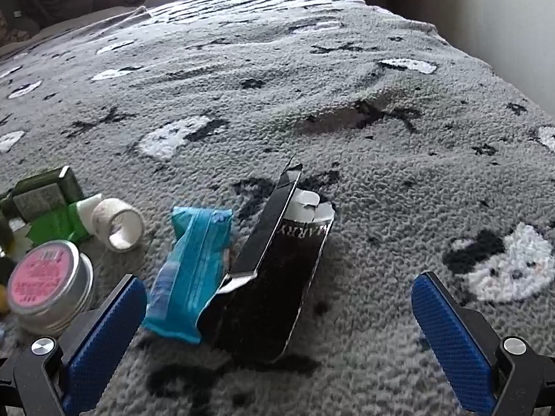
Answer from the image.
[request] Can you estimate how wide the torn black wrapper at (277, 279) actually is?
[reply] Roughly 42 mm.
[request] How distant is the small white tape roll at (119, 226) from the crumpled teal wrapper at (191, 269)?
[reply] Approximately 75 mm.
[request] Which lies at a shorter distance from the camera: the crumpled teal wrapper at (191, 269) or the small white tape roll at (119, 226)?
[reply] The crumpled teal wrapper.
